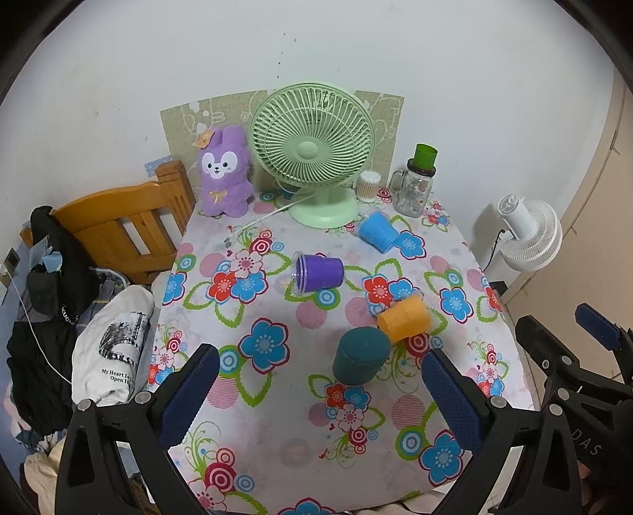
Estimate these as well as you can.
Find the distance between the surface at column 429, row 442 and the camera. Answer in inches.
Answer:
11.1 in
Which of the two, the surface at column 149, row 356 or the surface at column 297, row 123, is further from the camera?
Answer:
the surface at column 149, row 356
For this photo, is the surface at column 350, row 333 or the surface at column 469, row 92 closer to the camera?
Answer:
the surface at column 350, row 333
